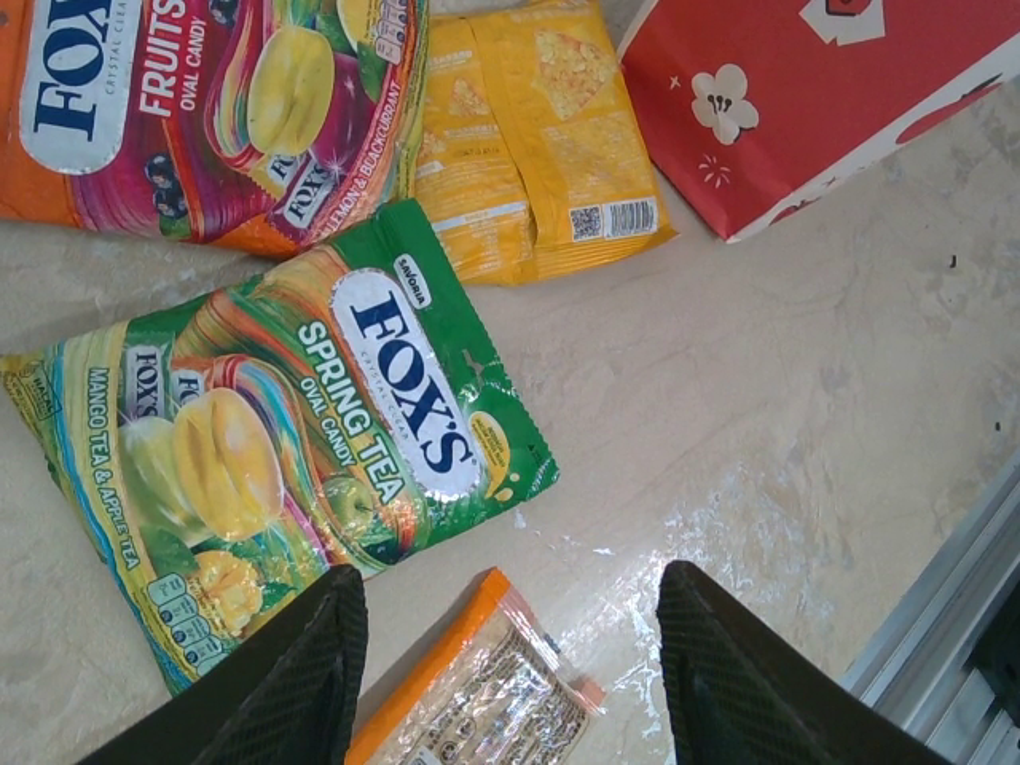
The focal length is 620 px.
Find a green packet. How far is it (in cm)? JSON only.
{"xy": [249, 437], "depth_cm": 21.7}
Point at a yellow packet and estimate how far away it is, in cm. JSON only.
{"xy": [536, 187], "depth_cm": 28.9}
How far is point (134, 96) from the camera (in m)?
0.228
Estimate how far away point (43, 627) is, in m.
0.215
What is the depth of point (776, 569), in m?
0.324
